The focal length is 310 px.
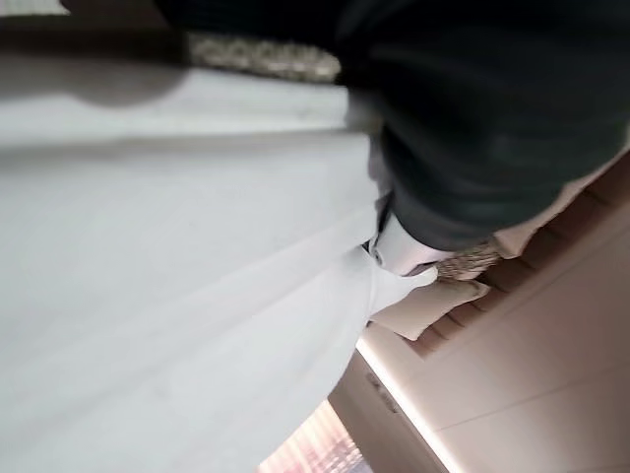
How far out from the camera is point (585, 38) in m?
0.09

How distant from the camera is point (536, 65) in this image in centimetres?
10.3

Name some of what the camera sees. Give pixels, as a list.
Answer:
- white cloth (177,297)

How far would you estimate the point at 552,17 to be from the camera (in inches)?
3.64

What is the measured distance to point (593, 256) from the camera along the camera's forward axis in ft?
2.89
